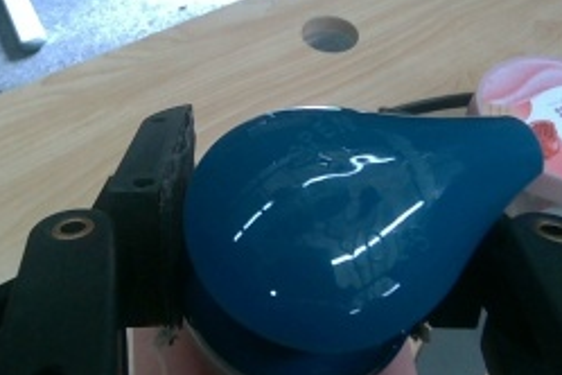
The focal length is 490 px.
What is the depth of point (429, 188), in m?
0.076
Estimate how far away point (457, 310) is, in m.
0.081
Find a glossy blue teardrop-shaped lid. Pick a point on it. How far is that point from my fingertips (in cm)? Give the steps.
Where the fingertips would meet: at (281, 164), depth ≈ 11.4 cm
Glossy blue teardrop-shaped lid: at (346, 202), depth ≈ 7.4 cm
Ahead = object depth - fingertip depth = 7.4 - 11.4 = -4.0 cm
Right of the fingertips ≈ 0.7 cm
Down from the fingertips ≈ 0.3 cm
Total distance = sqrt(ahead^2 + right^2 + down^2) = sqrt((-4.0)^2 + 0.7^2 + 0.3^2) = 4.1 cm
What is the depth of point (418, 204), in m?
0.075
